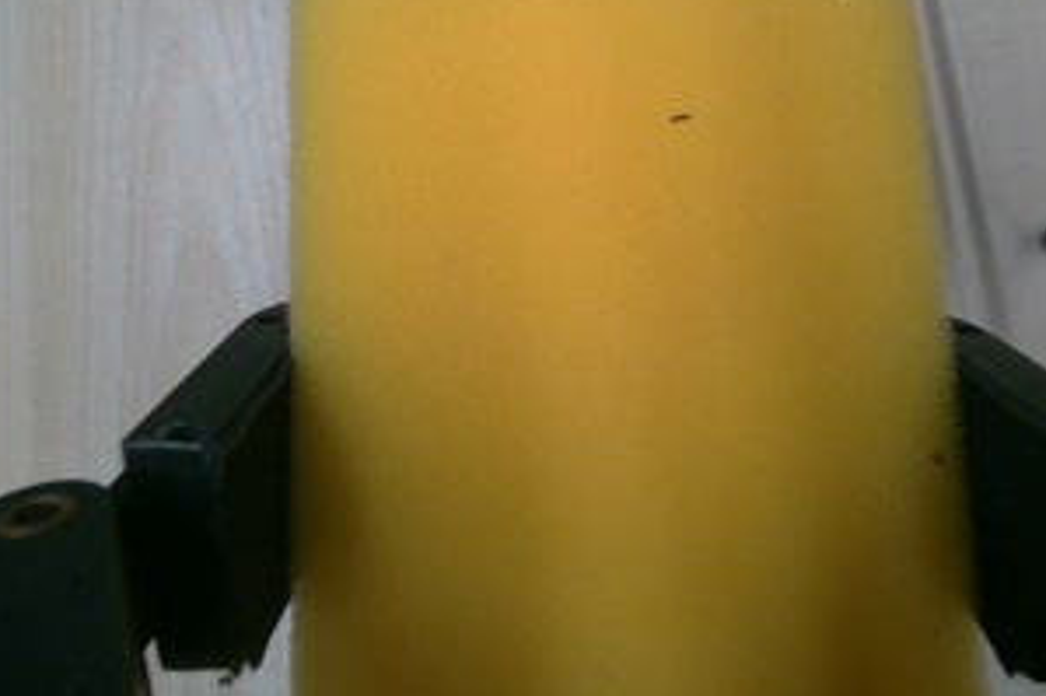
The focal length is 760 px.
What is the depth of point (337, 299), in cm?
6.9
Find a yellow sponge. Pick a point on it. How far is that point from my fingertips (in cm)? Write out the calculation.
Where the fingertips would meet: pixel (587, 330), depth ≈ 11.2 cm
Yellow sponge: pixel (627, 466), depth ≈ 6.6 cm
Forward = object depth - fingertip depth = 6.6 - 11.2 = -4.6 cm
Right of the fingertips ≈ 0.0 cm
Down from the fingertips ≈ 0.9 cm
Straight-line distance = √(forward² + right² + down²) = √((-4.6)² + 0.0² + 0.9²) = 4.7 cm
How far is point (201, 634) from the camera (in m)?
0.063
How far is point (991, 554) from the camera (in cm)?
6.6
